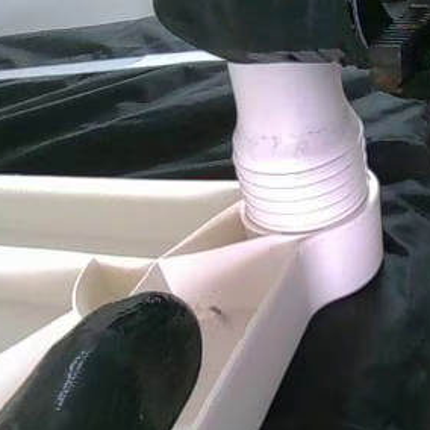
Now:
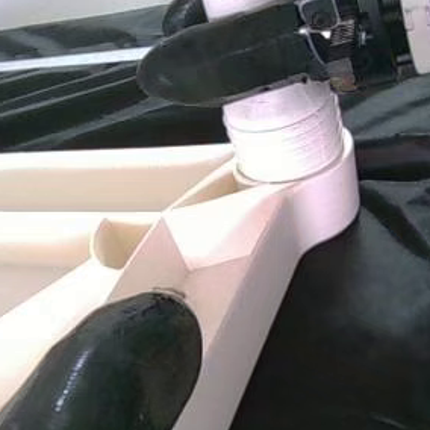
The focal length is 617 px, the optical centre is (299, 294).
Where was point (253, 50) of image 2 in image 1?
moved
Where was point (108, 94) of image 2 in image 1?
[83, 107]
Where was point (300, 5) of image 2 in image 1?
moved
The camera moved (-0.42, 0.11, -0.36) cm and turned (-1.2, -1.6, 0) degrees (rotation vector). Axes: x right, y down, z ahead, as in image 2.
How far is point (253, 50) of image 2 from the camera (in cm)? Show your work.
Match in image 1: it moved, so can't triangulate
Estimated depth ≈ 21.4 cm
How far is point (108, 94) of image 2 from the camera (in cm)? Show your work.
Match in image 1: (83, 107)
Lens distortion: small
Without the rotation = (83, 107) rotated by (1.2, 1.6, 0) degrees = (101, 95)
Shift in x = 101 − 108 = -7 px, too small to triangulate
Estimated depth ≈ 45.1 cm
